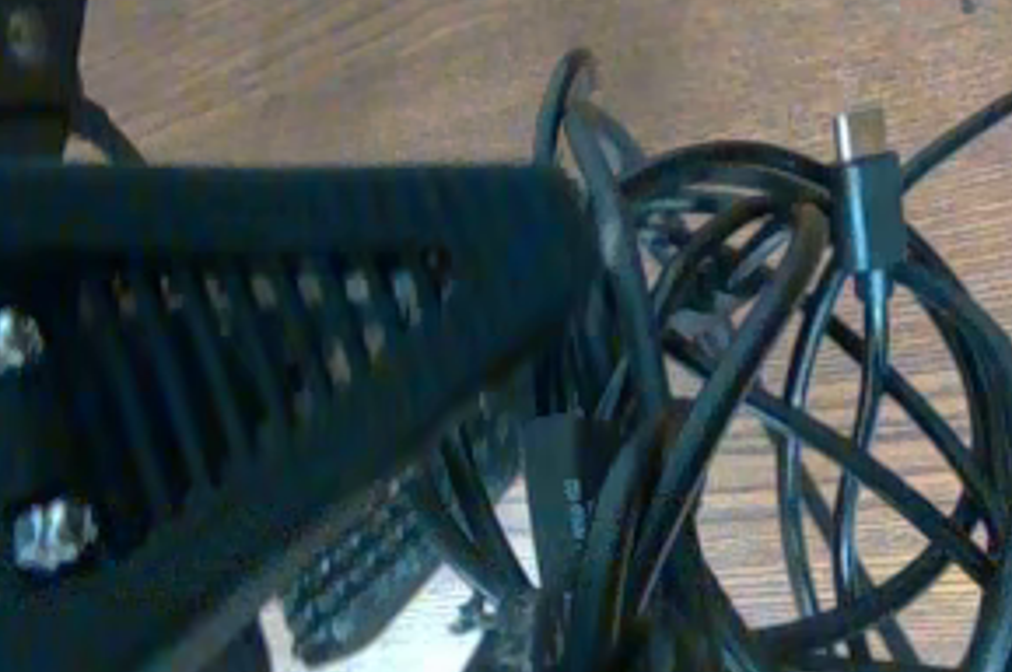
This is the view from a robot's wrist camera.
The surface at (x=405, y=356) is 206 mm above the table.
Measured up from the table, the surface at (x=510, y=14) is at 0 mm.
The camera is 304 mm above the table.
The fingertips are 224 mm off the table.
